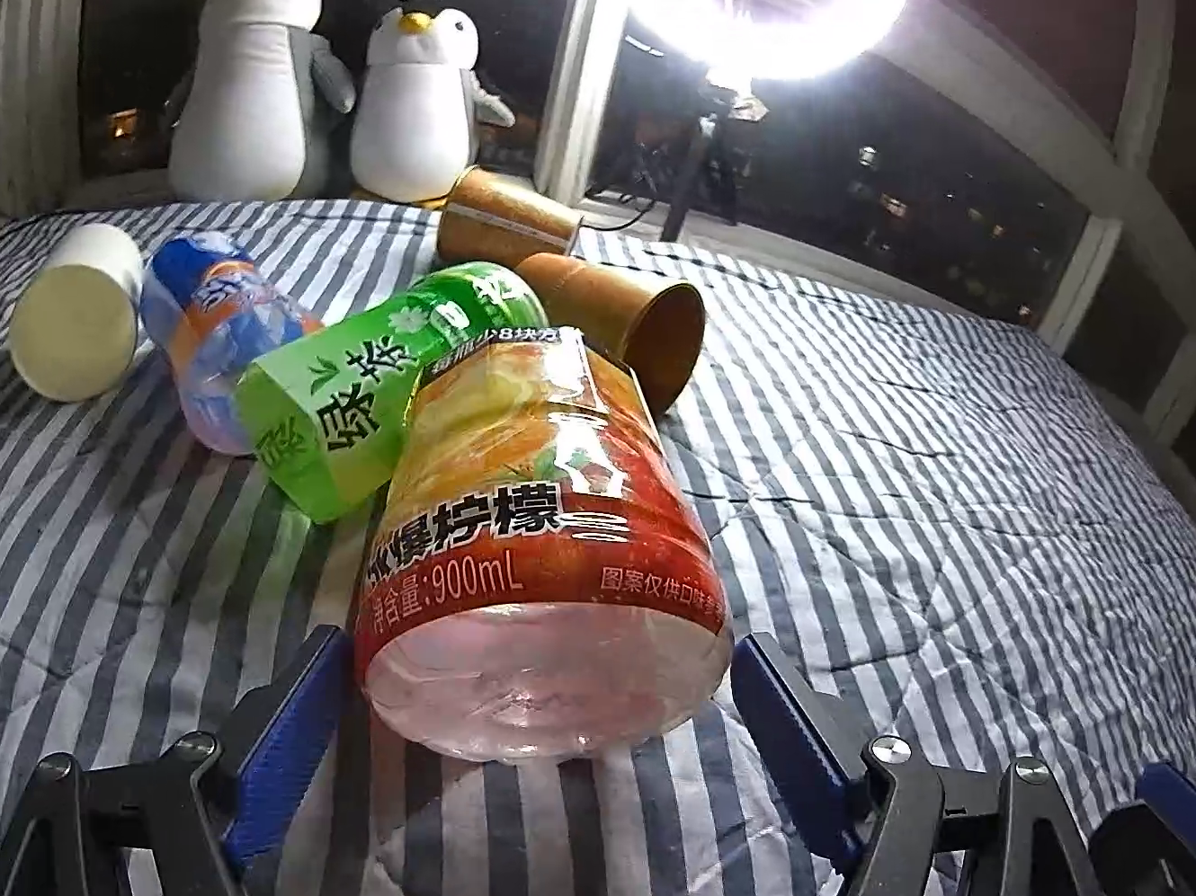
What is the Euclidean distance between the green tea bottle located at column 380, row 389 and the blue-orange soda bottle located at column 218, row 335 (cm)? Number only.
6.6

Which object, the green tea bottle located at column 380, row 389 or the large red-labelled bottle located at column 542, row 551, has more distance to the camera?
green tea bottle

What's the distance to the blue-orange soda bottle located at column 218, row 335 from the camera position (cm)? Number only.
16.4

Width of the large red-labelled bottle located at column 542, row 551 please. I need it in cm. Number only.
6.9

